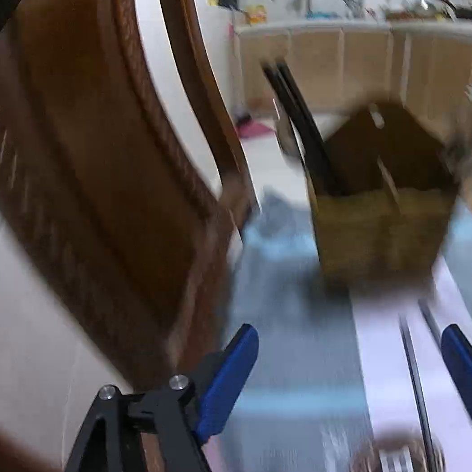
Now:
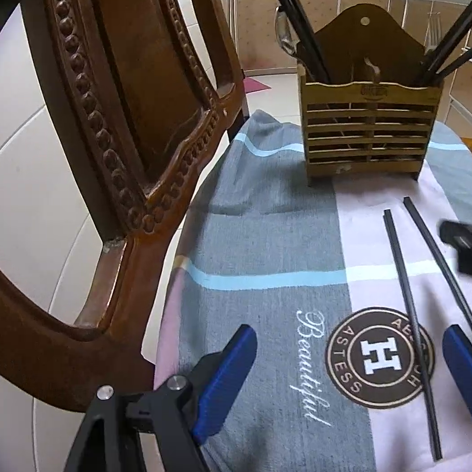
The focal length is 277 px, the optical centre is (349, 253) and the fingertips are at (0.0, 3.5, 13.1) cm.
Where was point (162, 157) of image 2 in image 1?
[173, 296]
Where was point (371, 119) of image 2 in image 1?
[386, 233]
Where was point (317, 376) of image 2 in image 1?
out of view
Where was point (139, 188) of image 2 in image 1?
[158, 347]
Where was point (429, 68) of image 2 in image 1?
[445, 165]
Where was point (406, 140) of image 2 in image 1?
[422, 247]
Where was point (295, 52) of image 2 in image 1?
[303, 161]
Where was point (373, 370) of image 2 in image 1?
out of view
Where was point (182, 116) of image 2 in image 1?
[187, 242]
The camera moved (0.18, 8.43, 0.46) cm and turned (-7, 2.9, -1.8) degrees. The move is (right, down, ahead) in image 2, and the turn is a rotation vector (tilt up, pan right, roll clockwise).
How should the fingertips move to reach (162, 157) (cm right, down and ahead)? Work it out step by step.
Same point in image 1: (173, 296)
Lens distortion: too large to triangulate
Depth by eye ≈ 16.8 cm
Right of the camera ≈ -14.3 cm
Down from the camera ≈ -7.4 cm
From the fingertips = (right, down, depth) - fingertips = (-14.3, -7.4, 16.8) - (0.0, 3.5, 13.1) = (-14.3, -10.9, 3.7) cm
Would the fingertips close on that exact spot? no
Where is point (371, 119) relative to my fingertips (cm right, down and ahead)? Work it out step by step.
Same point in image 1: (386, 233)
Lens distortion: too large to triangulate
Depth by eye ≈ 25.4 cm
Right of the camera ≈ 2.2 cm
Down from the camera ≈ -13.4 cm
From the fingertips = (right, down, depth) - fingertips = (2.2, -13.4, 25.4) - (0.0, 3.5, 13.1) = (2.2, -16.9, 12.3) cm
Would the fingertips close on that exact spot? no
